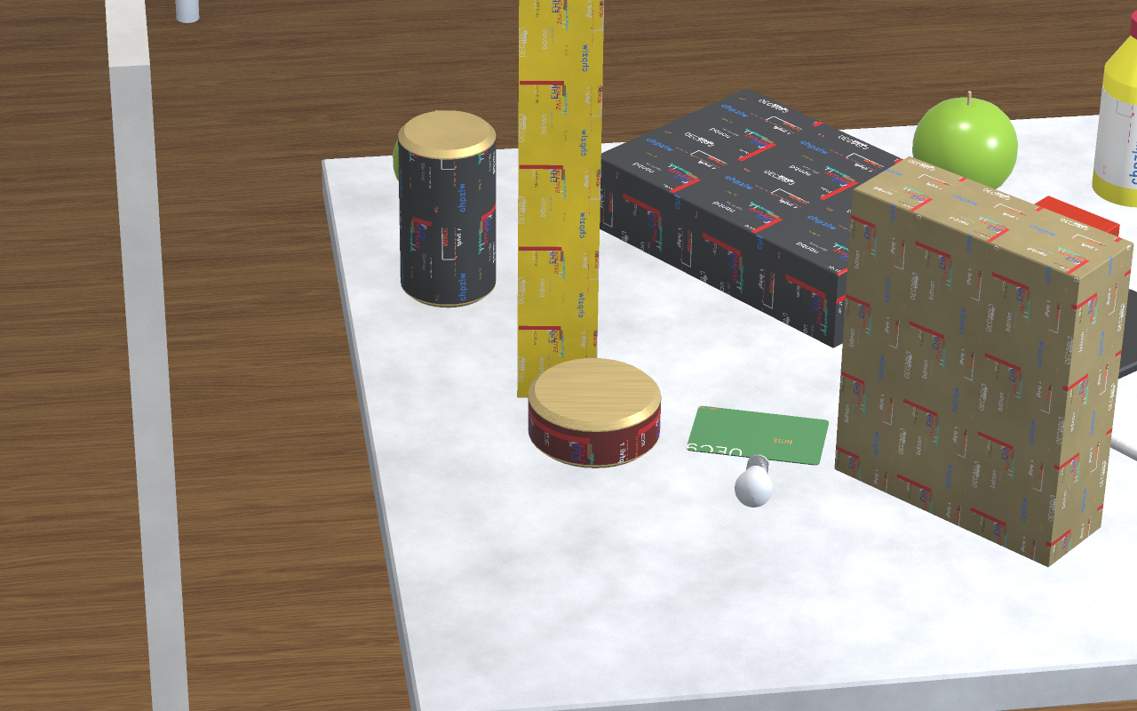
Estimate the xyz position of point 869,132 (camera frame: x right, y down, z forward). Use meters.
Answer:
(0.228, -0.168, 2.471)

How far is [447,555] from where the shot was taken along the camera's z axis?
1.987m

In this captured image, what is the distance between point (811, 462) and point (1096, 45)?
2.019 metres

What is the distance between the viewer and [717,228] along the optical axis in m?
2.243

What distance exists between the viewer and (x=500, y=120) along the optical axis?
12.461ft

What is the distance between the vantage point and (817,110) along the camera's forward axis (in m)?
3.829

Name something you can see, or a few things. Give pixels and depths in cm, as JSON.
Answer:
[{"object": "box", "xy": [981, 357], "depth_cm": 195.3}]

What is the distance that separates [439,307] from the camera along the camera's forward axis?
7.351 ft

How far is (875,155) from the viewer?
91.17 inches

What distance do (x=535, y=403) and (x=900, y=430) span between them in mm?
233

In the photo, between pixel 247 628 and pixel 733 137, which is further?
pixel 247 628

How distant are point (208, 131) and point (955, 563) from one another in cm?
193.3

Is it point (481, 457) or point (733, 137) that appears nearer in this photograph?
point (481, 457)

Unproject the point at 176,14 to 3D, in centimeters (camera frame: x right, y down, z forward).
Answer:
(-48.2, -41.9, 401.7)

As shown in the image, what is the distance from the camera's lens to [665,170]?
7.525ft

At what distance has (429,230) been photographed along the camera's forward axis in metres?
2.207

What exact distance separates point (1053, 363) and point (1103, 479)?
0.385 feet

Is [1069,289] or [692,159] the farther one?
[692,159]
